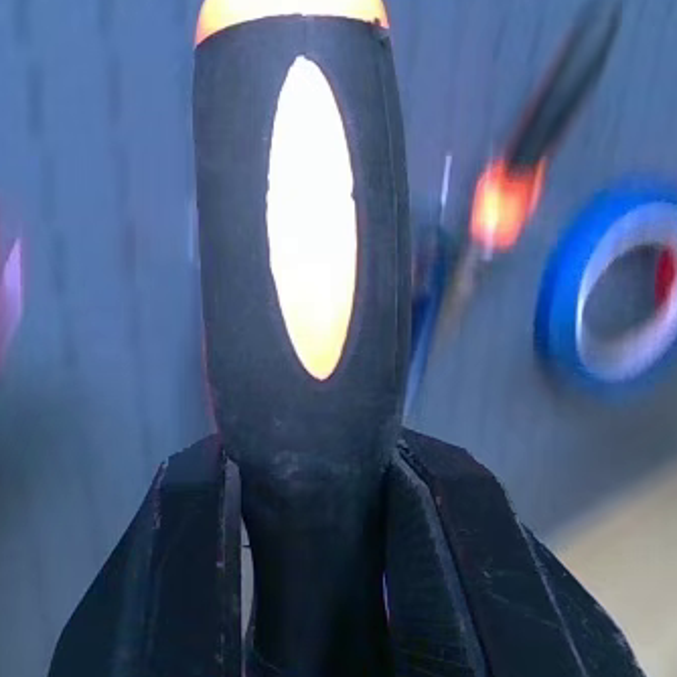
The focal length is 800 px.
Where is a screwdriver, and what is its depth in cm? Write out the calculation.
Location: (298, 128)
Opposite edges: (215, 412), (401, 401)
Apparent span = √((401 − 215)² + (412 − 401)²) = 186 px
Actual span ≈ 2.1 cm
Distance from the camera = focal length × actual span / apparent span = 800 × 2.1 / 186 = 9.0 cm
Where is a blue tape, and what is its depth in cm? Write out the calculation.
Location: (631, 215)
Opposite edges: (585, 387), (664, 188)
Apparent span = √((664 − 585)² + (387 − 188)²) = 214 px
Actual span ≈ 11.8 cm
Distance from the camera = focal length × actual span / apparent span = 800 × 11.8 / 214 = 44.1 cm
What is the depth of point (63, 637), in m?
0.070
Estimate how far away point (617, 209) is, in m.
0.415
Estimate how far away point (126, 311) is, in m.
0.293
